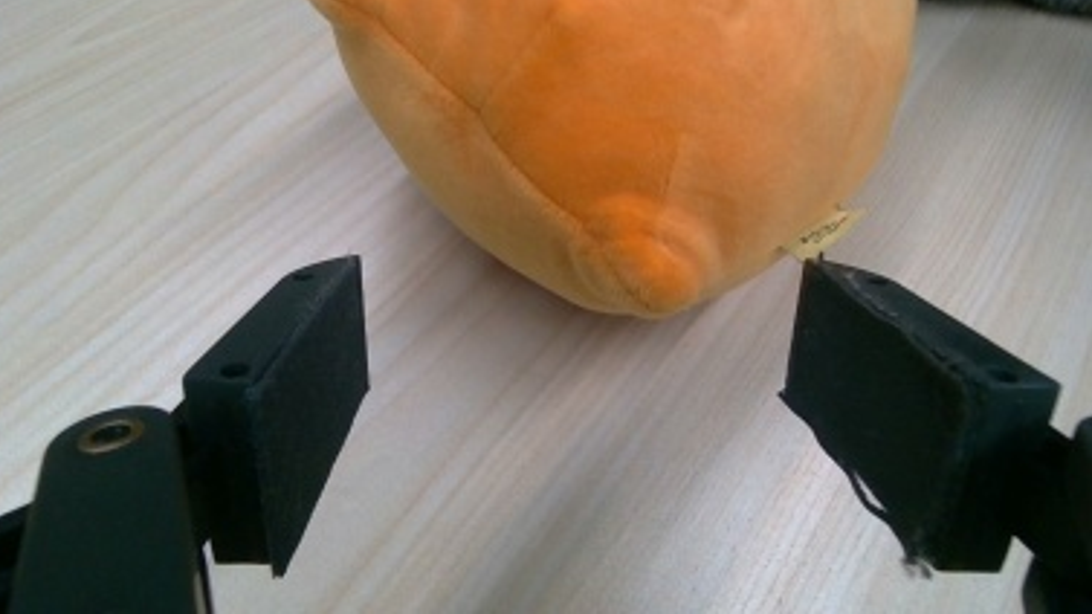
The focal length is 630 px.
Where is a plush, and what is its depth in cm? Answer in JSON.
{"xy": [621, 94], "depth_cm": 11.6}
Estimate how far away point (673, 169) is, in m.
0.118
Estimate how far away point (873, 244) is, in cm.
20.2
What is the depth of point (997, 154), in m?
0.230
